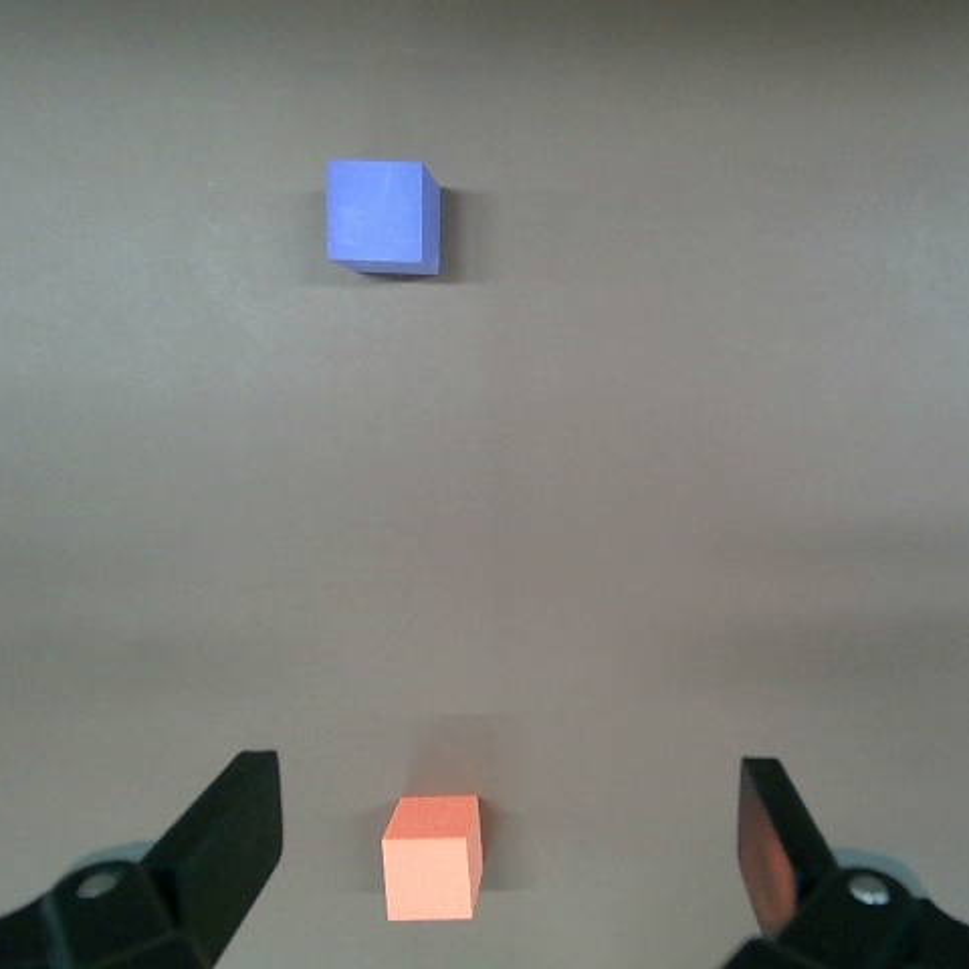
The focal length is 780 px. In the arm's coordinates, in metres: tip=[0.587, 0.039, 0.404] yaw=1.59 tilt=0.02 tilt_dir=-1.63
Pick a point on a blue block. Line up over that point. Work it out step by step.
Blue block: at (382, 202)
Going straight down, the gripper lands at: (559, 505)
Gap right in the image ≈ -0.105 m
Gap up in the image ≈ 0.200 m
Image right, in the arm's axes = (cos(yaw), sin(yaw)) = (cos(1.59), sin(1.59)) = (-0.019, 1.000)
Image up, in the arm's axes = (-sin(yaw), cos(yaw)) = (-1.000, -0.019)
Move = gap right × image right + gap up × image up = -0.105 × (-0.019, 1.000) + 0.200 × (-1.000, -0.019) = (-0.198, -0.109) m
Goal = tip + move = (0.587, 0.039) + (-0.198, -0.109) = (0.389, -0.070) m
Length of the move = √((-0.198)² + (-0.109)²) = 0.226 m
Lined up before moving (within 0.02 m)? 0.226 ≥ 0.02, so no
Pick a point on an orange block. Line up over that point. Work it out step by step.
Orange block: at (435, 832)
Going straight down, the gripper lands at: (559, 505)
Gap right in the image ≈ -0.092 m
Gap up in the image ≈ -0.231 m
Image right, in the arm's axes = (cos(yaw), sin(yaw)) = (cos(1.59), sin(1.59)) = (-0.019, 1.000)
Image up, in the arm's axes = (-sin(yaw), cos(yaw)) = (-1.000, -0.019)
Move = gap right × image right + gap up × image up = -0.092 × (-0.019, 1.000) + (-0.231) × (-1.000, -0.019) = (0.233, -0.088) m
Goal = tip + move = (0.587, 0.039) + (0.233, -0.088) = (0.820, -0.049) m
Length of the move = √(0.233² + (-0.088)²) = 0.249 m
Lined up before moving (within 0.02 m)? 0.249 ≥ 0.02, so no
